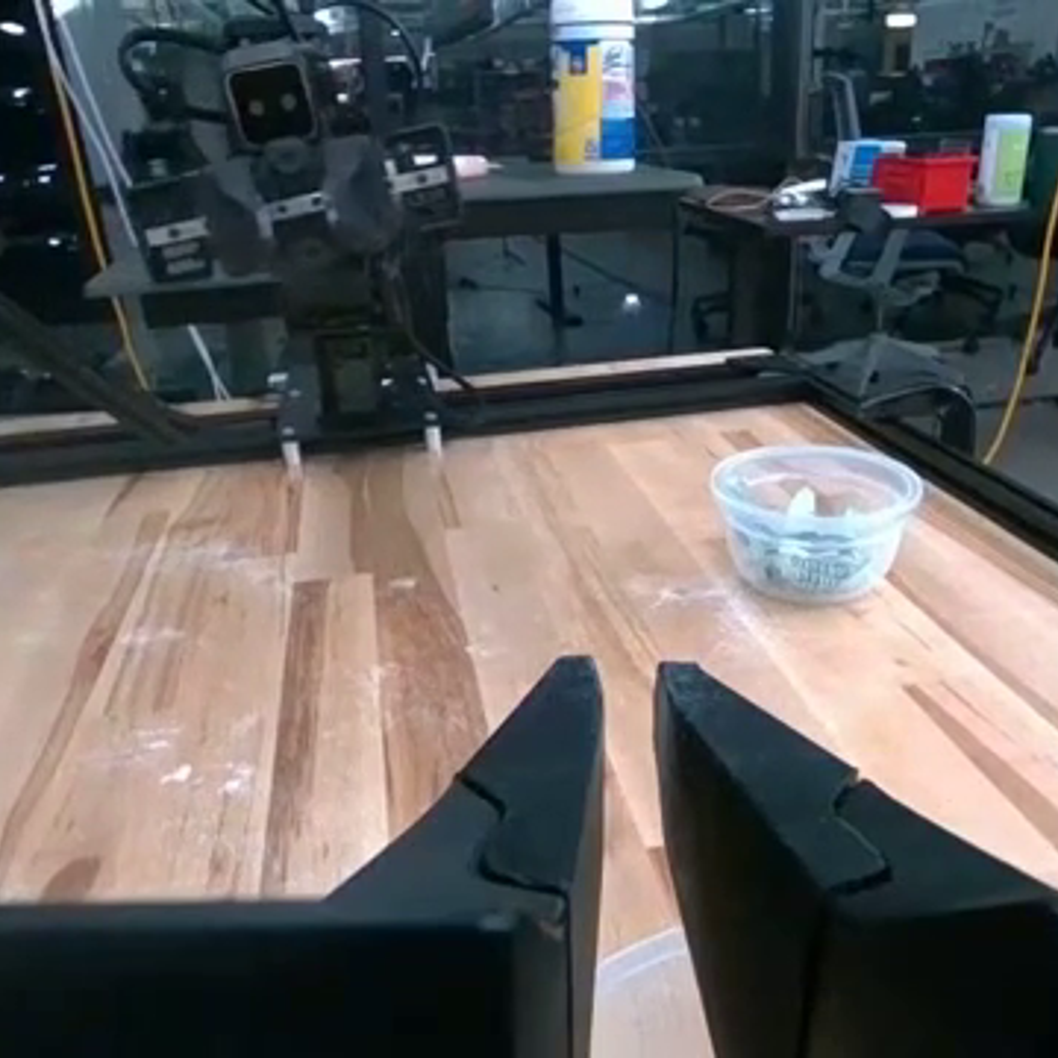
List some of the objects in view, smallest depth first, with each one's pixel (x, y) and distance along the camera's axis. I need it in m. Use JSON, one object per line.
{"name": "clear plastic bowl", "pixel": [803, 524], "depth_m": 0.470}
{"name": "black desk", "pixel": [518, 198], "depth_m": 1.221}
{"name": "red plastic bin", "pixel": [930, 183], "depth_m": 2.456}
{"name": "green white canister", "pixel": [1003, 168], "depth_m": 2.468}

